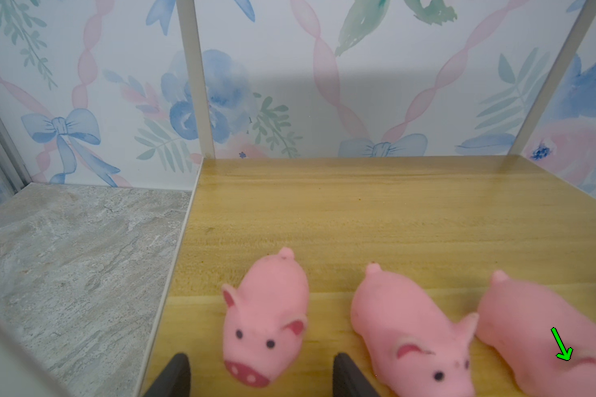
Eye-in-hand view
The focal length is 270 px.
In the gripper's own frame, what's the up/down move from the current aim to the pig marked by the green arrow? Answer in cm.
up 1.0

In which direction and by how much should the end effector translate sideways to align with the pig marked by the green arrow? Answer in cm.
right 9.8

